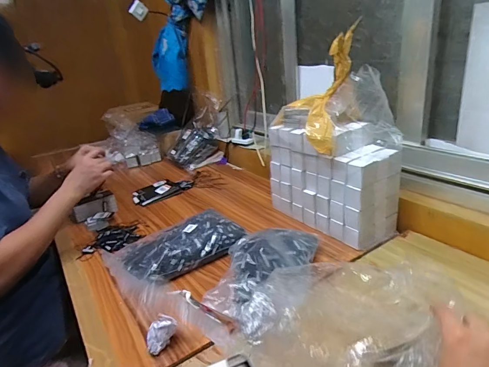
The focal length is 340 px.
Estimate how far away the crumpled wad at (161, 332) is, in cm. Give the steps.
Endpoints: (170, 316), (150, 354)
Physical size ≈ 6.4 cm
Apparent size = √((170 - 150)² + (354 - 316)²) = 43 px
Distance = focal length × physical size / apparent size = 340 × 6.4 / 43 = 50.6 cm
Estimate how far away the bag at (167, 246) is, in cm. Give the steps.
Endpoints: (127, 272), (235, 222)
Physical size ≈ 25.3 cm
Apparent size = √((235 - 127)² + (272 - 222)²) = 119 px
Distance = focal length × physical size / apparent size = 340 × 25.3 / 119 = 72.3 cm
